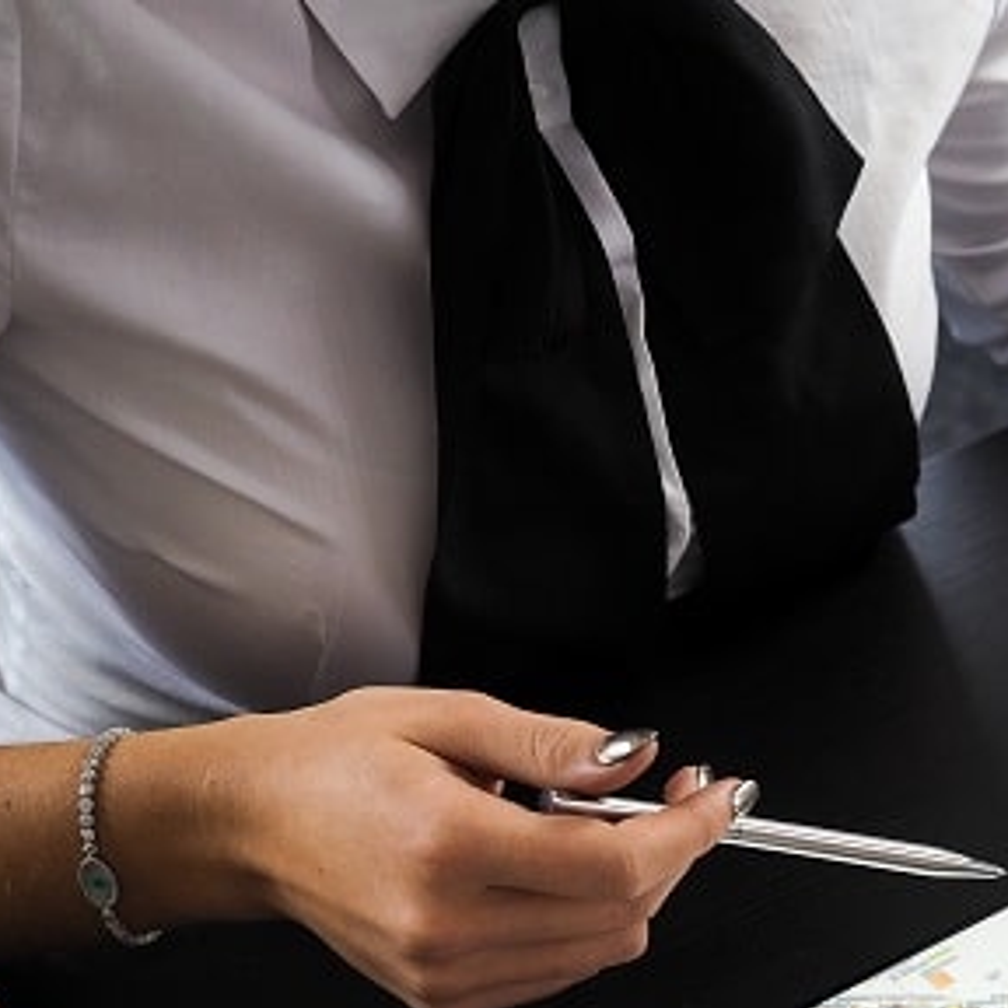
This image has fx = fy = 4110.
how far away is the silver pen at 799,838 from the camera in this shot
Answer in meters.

0.986 meters.

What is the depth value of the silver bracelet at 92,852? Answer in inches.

38.3 inches.

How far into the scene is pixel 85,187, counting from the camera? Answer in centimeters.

99.8 centimeters.

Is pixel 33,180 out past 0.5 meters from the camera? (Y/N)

Y.

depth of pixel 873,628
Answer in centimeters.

112.7 centimeters.

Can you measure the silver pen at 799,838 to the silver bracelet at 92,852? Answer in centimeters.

16.7 centimeters.

